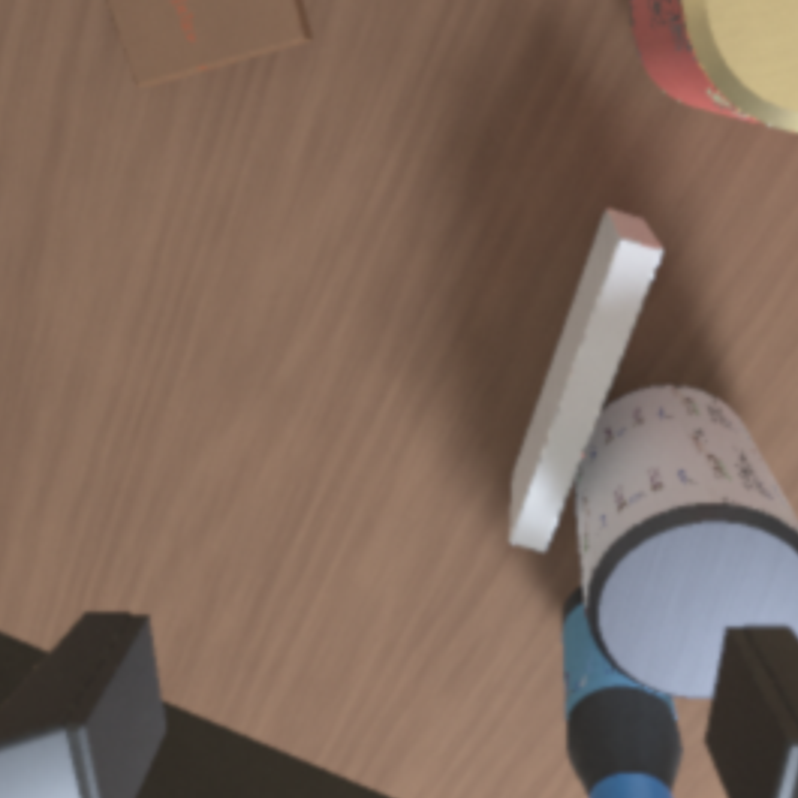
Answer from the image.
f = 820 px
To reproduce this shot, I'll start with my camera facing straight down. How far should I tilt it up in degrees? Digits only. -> 23
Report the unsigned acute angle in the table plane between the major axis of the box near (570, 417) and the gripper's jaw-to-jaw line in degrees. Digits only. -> 76
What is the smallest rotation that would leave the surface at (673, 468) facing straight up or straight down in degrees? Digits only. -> 90
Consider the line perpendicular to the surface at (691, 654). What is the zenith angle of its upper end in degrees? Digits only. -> 0
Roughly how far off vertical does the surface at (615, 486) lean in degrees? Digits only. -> 0
